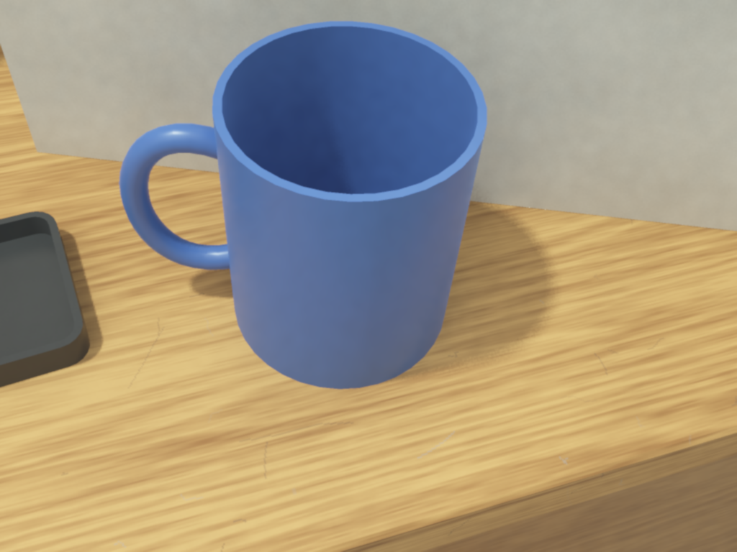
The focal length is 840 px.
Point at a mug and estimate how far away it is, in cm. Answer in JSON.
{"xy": [319, 249], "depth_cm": 25.9}
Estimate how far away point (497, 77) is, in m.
0.33
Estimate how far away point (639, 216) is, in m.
0.39
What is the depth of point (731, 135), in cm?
34.5
